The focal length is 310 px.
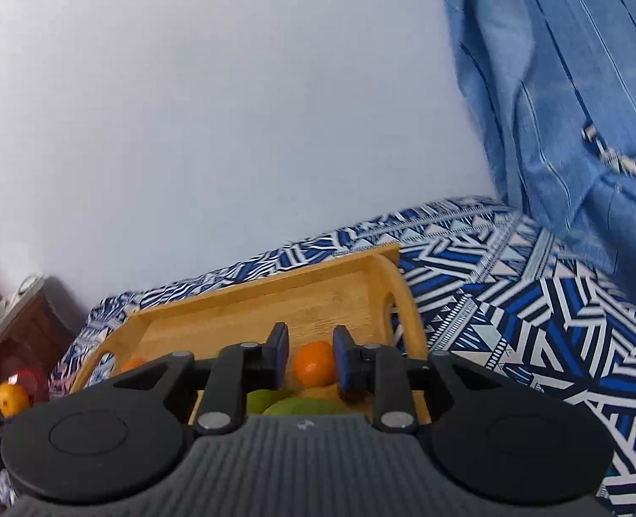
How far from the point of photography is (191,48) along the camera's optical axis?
0.37 metres

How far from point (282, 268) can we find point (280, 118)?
224 mm

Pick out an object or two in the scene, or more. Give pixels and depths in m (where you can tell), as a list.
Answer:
- orange (313, 363): 0.211 m
- dark fruit (350, 395)

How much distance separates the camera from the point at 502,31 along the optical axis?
27.7 cm

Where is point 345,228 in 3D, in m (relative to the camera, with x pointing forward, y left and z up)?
(0.490, -0.043, 0.047)

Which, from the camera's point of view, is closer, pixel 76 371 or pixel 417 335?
pixel 417 335

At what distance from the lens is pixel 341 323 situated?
0.897ft

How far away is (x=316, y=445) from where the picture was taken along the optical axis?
5.1 cm

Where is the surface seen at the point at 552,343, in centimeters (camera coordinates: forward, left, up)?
(18.6, -18.2, -6.6)

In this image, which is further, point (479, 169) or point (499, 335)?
point (479, 169)

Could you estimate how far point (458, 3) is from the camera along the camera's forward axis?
0.28 meters

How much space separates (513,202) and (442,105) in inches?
8.04

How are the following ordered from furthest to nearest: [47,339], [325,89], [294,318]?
[47,339] > [325,89] > [294,318]

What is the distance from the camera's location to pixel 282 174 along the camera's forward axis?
0.48m

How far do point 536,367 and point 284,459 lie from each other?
0.21 m

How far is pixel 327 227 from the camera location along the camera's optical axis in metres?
0.53

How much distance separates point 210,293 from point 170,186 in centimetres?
23.1

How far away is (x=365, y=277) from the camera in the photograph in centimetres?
31.7
